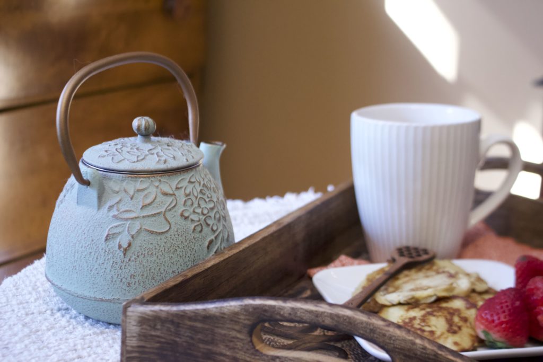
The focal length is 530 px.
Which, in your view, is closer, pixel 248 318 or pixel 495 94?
pixel 248 318

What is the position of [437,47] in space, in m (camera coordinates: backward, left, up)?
(-1.18, -0.37, 0.30)

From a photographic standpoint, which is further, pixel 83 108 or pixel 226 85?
pixel 226 85

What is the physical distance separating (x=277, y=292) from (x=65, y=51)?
73 cm

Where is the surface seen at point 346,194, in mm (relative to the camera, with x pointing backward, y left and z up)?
(-685, -98, -18)

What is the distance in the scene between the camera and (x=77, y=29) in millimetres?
1021

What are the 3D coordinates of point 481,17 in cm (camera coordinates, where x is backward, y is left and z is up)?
(-112, -45, 35)

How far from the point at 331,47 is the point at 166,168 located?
37.2 inches

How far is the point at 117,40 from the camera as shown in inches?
43.4

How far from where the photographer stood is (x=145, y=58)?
451mm

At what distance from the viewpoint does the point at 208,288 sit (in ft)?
1.40

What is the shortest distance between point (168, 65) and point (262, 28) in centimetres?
93

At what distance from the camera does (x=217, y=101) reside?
1.49 m

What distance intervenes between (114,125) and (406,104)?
0.72 m

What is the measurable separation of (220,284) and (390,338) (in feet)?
0.55

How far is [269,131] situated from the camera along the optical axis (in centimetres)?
144

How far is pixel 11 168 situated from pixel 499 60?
1.01 metres

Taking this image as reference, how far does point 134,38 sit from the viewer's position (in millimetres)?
1132

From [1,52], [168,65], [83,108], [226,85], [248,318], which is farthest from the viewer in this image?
[226,85]

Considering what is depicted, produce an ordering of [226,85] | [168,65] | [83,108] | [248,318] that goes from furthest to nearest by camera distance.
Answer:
[226,85] > [83,108] > [168,65] > [248,318]

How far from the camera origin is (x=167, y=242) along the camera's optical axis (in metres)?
0.42

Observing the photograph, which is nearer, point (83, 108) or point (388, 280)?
point (388, 280)

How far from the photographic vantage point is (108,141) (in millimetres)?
468
